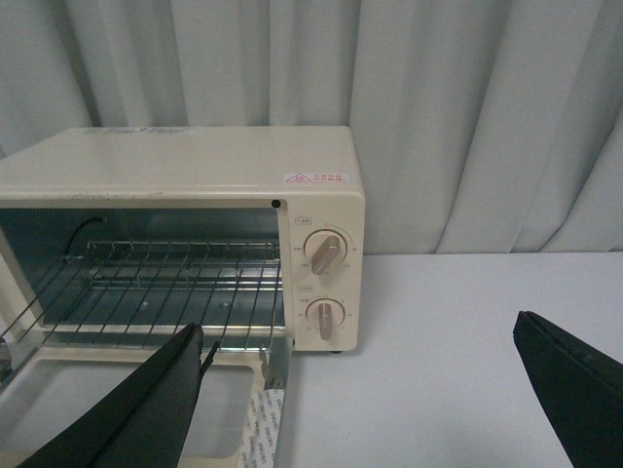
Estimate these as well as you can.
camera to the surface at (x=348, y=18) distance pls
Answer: 16.4 inches
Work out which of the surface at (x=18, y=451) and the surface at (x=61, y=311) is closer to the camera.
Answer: The surface at (x=18, y=451)
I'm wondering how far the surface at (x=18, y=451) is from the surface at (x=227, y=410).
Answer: 7.0 inches
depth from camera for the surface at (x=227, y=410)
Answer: 14.4 inches
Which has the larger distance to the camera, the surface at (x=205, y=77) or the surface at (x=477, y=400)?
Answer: The surface at (x=205, y=77)
